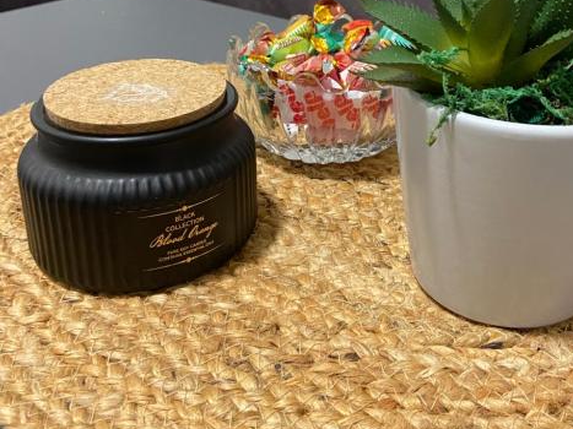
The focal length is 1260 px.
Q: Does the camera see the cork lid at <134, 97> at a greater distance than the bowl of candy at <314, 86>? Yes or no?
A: No
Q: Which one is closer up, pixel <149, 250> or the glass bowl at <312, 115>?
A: Pixel <149, 250>
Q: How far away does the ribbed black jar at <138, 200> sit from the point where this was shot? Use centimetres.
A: 67.1 cm
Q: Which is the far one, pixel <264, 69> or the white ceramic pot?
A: Pixel <264, 69>
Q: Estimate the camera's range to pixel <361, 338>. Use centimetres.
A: 66.8 cm
